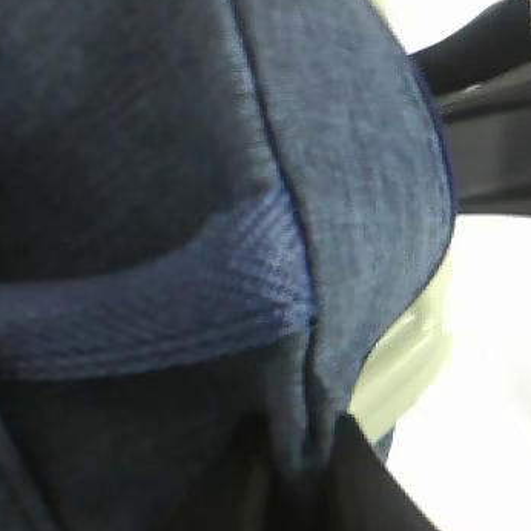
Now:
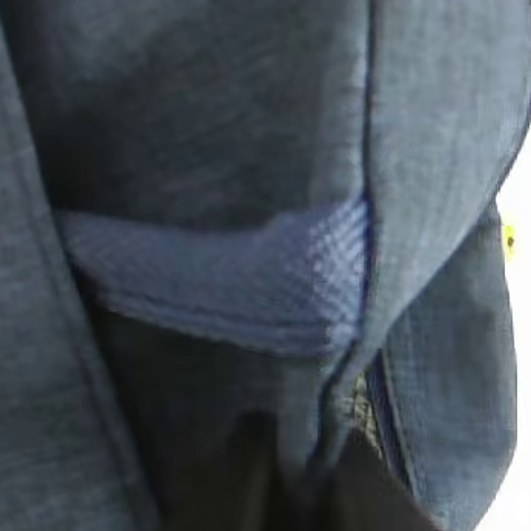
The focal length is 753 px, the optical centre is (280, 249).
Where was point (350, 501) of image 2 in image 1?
on the gripper
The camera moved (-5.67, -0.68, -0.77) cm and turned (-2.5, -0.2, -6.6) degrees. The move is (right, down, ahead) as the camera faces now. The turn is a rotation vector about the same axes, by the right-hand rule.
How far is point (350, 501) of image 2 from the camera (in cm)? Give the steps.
Match in image 1: it moves with the camera, so can't triangulate
Depth by eye ~ 8.7 cm
